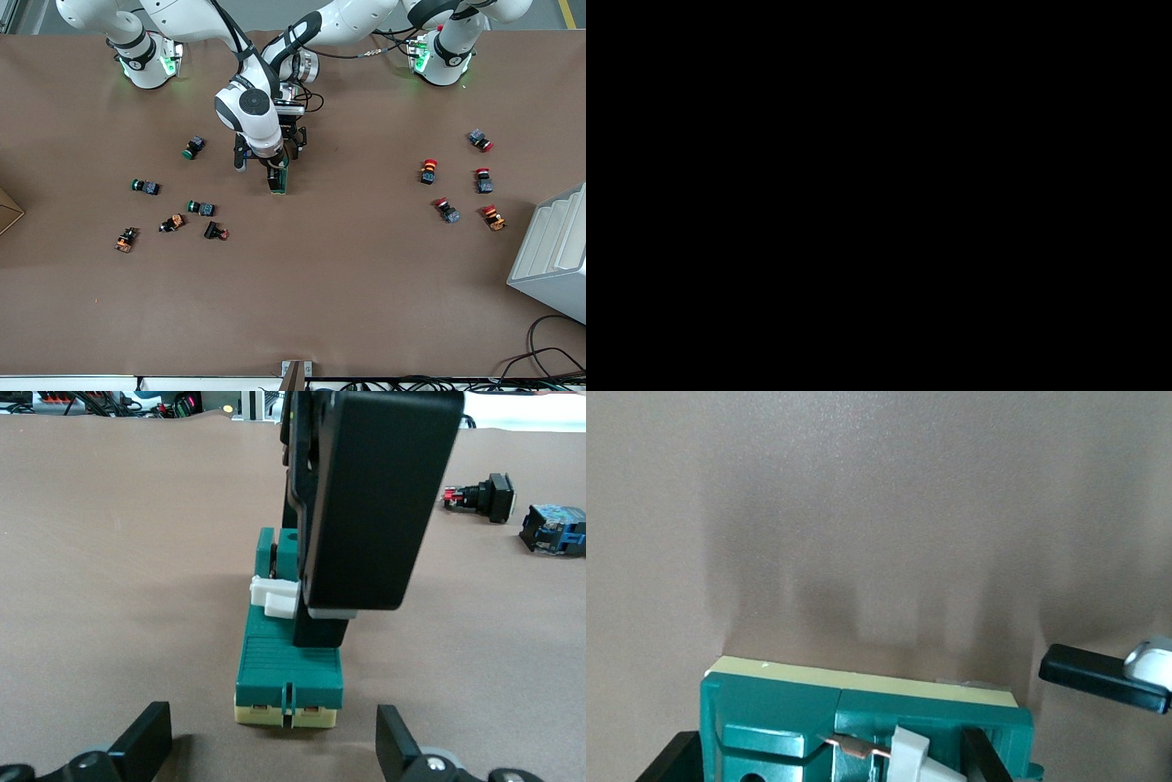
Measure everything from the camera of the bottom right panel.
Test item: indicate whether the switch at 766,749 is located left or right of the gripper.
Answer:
Left
